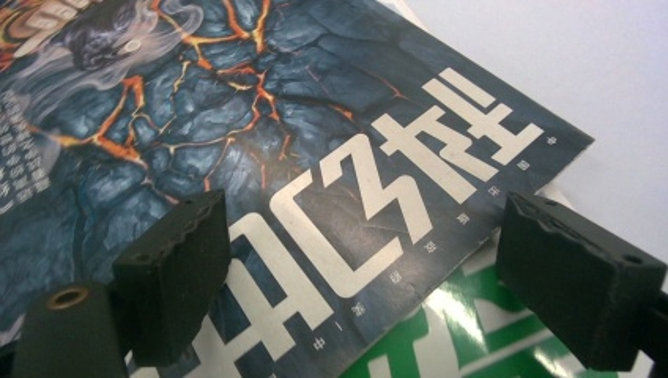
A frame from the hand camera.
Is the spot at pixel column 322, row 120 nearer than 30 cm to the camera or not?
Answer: Yes
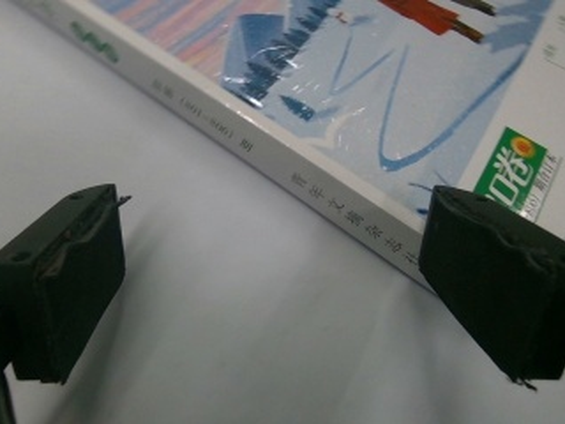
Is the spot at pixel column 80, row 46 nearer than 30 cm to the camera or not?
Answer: Yes
